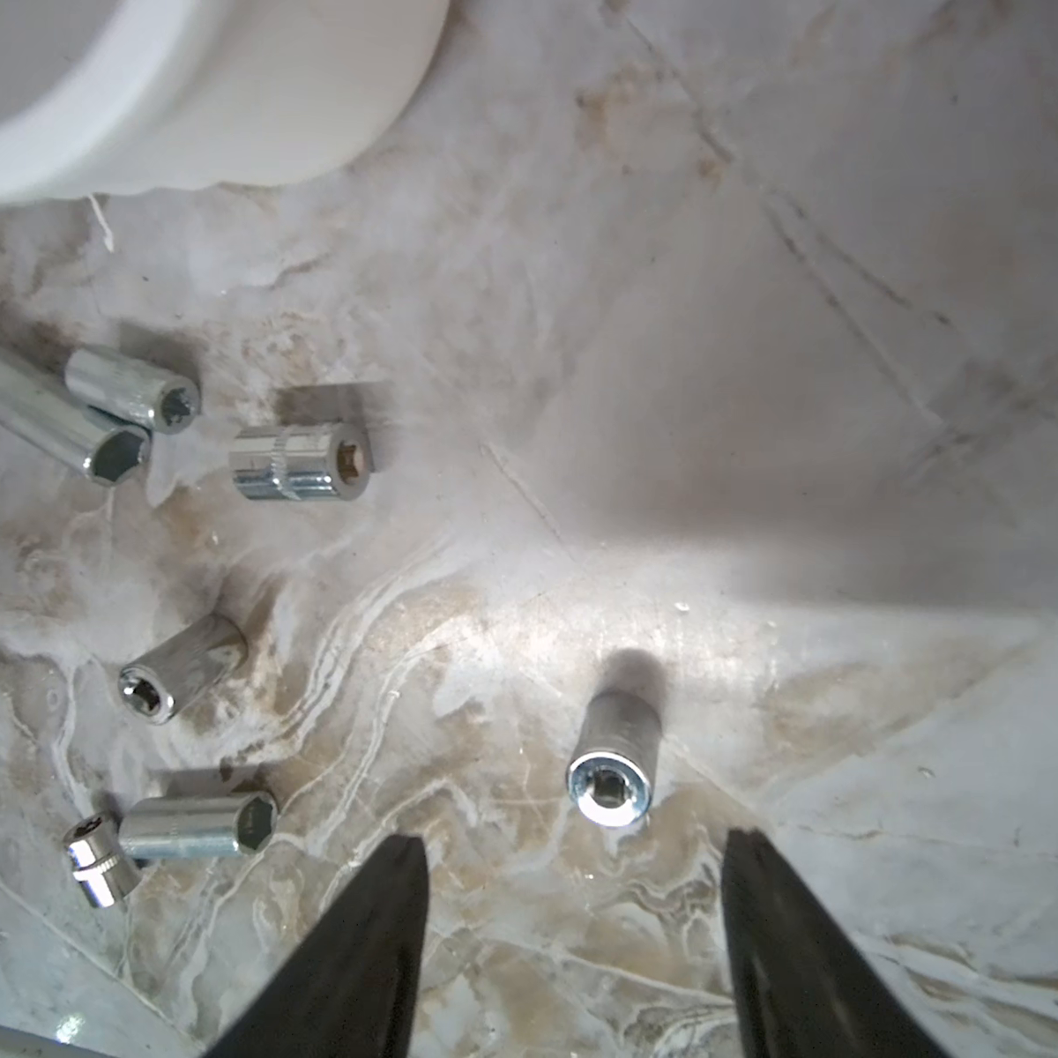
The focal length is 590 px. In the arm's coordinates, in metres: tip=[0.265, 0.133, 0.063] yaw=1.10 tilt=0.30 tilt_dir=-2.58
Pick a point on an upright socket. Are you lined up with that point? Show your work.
Upright socket: at (609, 761)
Spot straight below the gripper: (634, 692)
Offset right in the picture ~ -0.002 m
Offset up in the picture ~ -0.007 m
Picture right, in the arm's axes = (cos(yaw), sin(yaw)) = (cos(1.10), sin(1.10)) = (0.454, 0.891)
Picture up, in the arm's axes = (-sin(yaw), cos(yaw)) = (-0.891, 0.454)
Move = offset right * picture right + offset up * picture up = -0.002 * (0.454, 0.891) + (-0.007) * (-0.891, 0.454) = (0.005, -0.005) m
Goal = tip + move = (0.265, 0.133) + (0.005, -0.005) = (0.270, 0.128) m
Distance to move = sqrt(0.005**2 + (-0.005)**2) = 0.007 m
Lined up (within 0.02 m)? 0.007 < 0.02, so yes
